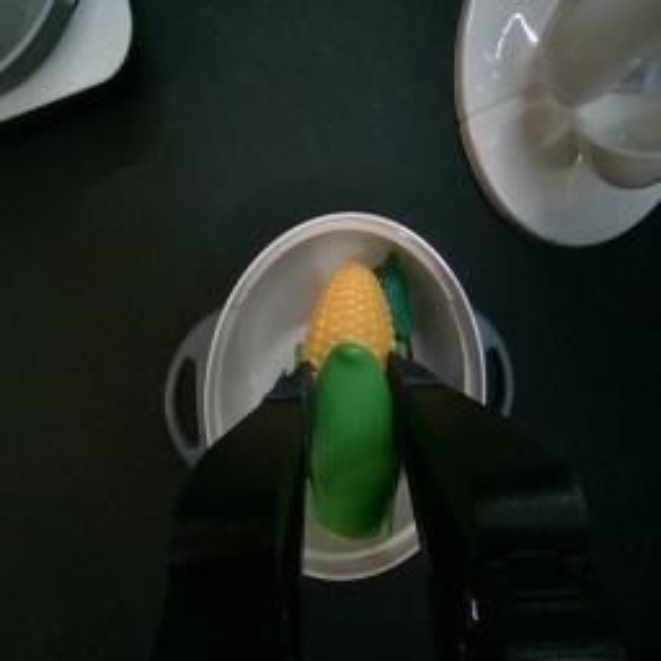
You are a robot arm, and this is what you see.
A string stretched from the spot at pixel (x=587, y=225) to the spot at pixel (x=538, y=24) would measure 8.1 centimetres.
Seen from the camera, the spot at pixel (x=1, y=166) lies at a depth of 19.2 centimetres.
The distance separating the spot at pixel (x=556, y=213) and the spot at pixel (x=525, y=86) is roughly 5.1 centimetres.
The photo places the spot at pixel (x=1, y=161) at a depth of 19.2 centimetres.
